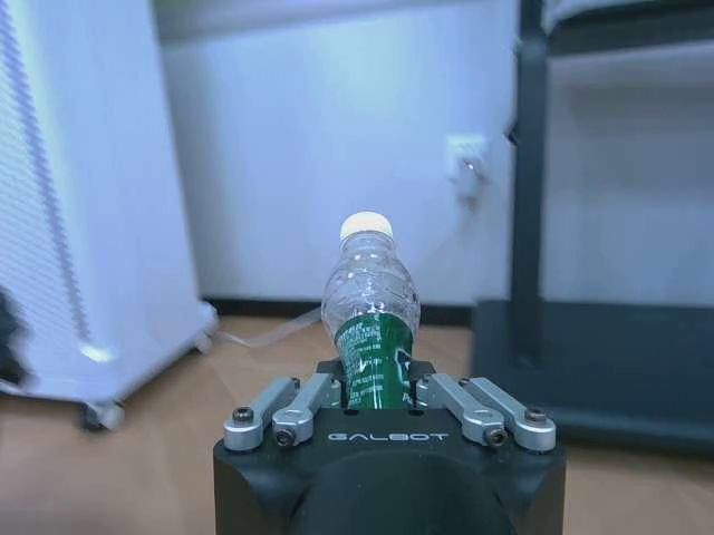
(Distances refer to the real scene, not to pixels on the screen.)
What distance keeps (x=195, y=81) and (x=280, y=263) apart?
1.551 ft

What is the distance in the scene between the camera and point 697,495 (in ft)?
1.736

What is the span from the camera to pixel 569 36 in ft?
2.044

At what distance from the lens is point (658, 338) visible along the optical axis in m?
0.736

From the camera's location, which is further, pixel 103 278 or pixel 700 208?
pixel 700 208

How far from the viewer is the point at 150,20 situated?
780mm

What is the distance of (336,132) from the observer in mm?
973

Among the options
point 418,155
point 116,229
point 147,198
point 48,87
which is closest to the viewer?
point 48,87

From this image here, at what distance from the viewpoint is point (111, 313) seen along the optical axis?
699 mm

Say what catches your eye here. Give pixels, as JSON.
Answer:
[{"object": "clear bottle", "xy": [373, 313]}]

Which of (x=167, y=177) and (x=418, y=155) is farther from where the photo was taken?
(x=418, y=155)

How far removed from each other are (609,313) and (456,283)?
31.1 centimetres

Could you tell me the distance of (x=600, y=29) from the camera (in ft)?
1.952

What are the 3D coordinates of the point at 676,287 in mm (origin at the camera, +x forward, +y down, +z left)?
(891, 34, -671)

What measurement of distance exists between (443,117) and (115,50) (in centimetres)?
61.1

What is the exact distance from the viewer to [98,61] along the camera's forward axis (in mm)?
668

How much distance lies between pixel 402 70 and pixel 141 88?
0.503 meters

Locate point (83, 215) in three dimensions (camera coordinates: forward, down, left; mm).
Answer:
(646, -82, 400)
